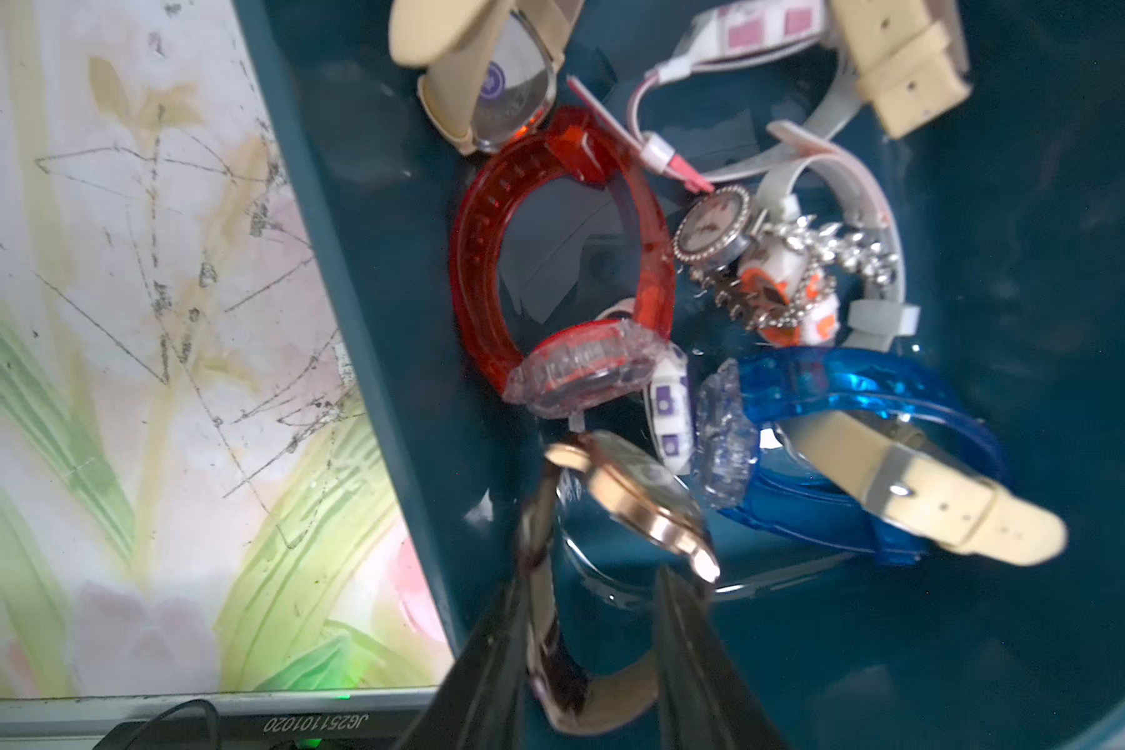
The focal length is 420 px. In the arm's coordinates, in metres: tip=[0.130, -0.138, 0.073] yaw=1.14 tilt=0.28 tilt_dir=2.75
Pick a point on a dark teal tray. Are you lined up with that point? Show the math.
Dark teal tray: at (1040, 195)
Spot straight below the gripper: (593, 477)
Gap right in the image ~ 0.110 m
Gap up in the image ~ 0.086 m
Image right, in the arm's axes = (cos(yaw), sin(yaw)) = (cos(1.14), sin(1.14)) = (0.418, 0.909)
Image up, in the arm's axes = (-sin(yaw), cos(yaw)) = (-0.909, 0.418)
Move = gap right * image right + gap up * image up = 0.110 * (0.418, 0.909) + 0.086 * (-0.909, 0.418) = (-0.032, 0.136) m
Target = tip + move = (0.130, -0.138) + (-0.032, 0.136) = (0.098, -0.002) m
Distance to move = sqrt((-0.032)**2 + 0.136**2) = 0.140 m
Lined up (within 0.02 m)? 0.140 >= 0.02, so no
